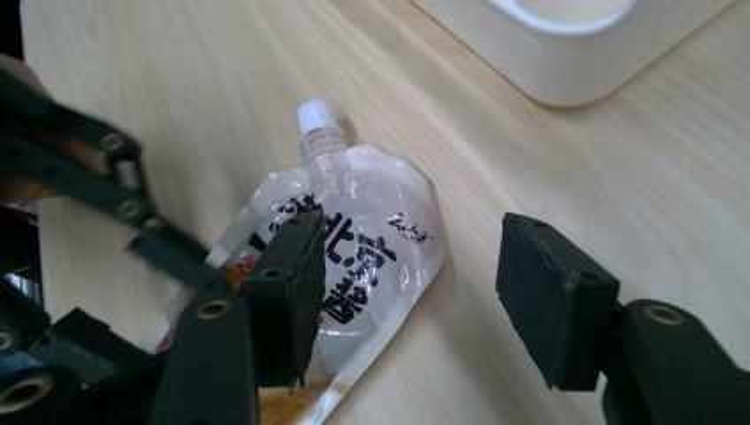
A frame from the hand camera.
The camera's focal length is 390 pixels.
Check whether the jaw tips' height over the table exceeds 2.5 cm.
yes

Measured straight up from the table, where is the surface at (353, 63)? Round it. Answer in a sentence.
Relative to the table, the height of the surface at (353, 63) is 0 cm.

